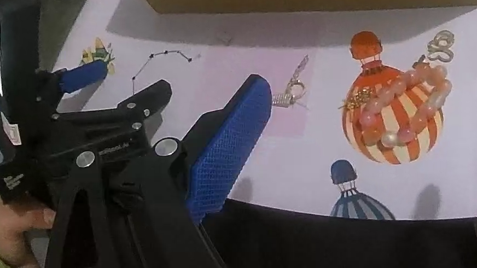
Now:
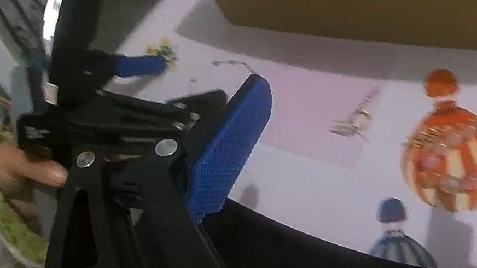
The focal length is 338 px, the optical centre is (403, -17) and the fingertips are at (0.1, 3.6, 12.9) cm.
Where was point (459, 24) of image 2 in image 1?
out of view
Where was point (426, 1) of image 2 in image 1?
out of view
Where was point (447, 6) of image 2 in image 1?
out of view
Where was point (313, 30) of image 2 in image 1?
[239, 8]
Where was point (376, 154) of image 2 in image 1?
[318, 120]
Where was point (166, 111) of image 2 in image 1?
[119, 114]
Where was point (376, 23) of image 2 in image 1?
out of view
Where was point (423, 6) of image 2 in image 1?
out of view
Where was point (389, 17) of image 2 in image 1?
out of view
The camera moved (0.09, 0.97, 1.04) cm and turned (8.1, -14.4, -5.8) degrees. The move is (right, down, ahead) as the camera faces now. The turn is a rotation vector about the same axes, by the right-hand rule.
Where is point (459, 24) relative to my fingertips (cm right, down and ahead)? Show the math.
Same point in image 1: out of view, so can't triangulate
Depth by eye ~ 21.3 cm
Right of the camera = (x - centre x) * depth / focal length = (459 - 403) * 21.3 / 338 = 3.5 cm
Down from the camera = (y - centre y) * depth / focal length = (24 - (-17)) * 21.3 / 338 = 2.6 cm
Offset = (right, down, depth) - fingertips = (3.5, 2.6, 21.3) - (0.1, 3.6, 12.9) = (3.4, -1.0, 8.4) cm
Would the fingertips close on that exact spot? no
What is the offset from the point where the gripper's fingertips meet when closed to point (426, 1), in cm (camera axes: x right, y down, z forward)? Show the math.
Same point in image 1: out of view, so can't triangulate
Depth by eye ~ 20.6 cm
Right of the camera = (x - centre x) * depth / focal length = (426 - 403) * 20.6 / 338 = 1.4 cm
Down from the camera = (y - centre y) * depth / focal length = (1 - (-17)) * 20.6 / 338 = 1.1 cm
Offset = (right, down, depth) - fingertips = (1.4, 1.1, 20.6) - (0.1, 3.6, 12.9) = (1.3, -2.5, 7.7) cm
Would the fingertips close on that exact spot? no
